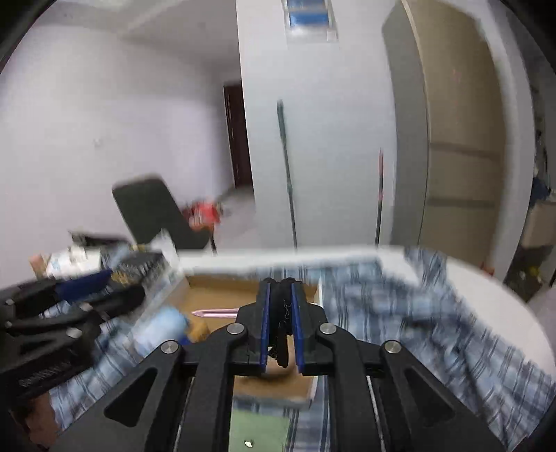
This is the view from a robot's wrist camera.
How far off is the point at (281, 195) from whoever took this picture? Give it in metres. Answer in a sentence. It's roughly 1.41m from the lens.
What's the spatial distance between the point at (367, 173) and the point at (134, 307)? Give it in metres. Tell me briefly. Close to 1.38m.
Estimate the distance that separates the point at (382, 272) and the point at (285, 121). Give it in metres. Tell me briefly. Approximately 1.14m.
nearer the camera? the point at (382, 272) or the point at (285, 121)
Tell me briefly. Closer: the point at (382, 272)
